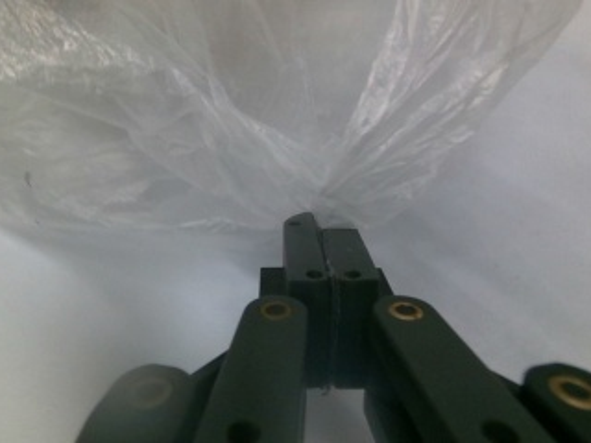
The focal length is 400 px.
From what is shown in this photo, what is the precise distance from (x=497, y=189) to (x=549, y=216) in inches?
0.74

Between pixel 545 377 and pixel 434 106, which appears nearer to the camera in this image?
pixel 545 377

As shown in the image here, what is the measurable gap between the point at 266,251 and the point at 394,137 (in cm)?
5.7

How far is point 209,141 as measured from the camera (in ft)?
0.456

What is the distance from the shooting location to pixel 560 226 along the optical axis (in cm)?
13.9

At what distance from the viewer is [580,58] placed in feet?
0.554

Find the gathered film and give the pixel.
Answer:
(167, 119)

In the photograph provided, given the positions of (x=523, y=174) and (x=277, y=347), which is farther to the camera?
(x=523, y=174)

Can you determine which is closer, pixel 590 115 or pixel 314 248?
pixel 314 248

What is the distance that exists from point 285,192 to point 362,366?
64mm

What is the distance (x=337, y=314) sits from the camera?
7.9cm

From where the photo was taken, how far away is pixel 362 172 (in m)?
0.128

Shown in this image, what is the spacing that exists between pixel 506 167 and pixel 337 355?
0.110 m

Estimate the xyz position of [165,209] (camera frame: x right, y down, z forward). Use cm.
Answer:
(-4.7, -0.4, 14.3)

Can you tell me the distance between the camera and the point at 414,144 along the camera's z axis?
0.132m

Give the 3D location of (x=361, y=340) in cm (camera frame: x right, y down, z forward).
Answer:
(1.3, 2.3, 7.9)

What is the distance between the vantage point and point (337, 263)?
8.5 cm

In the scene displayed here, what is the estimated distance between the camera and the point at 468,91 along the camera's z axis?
0.444 feet
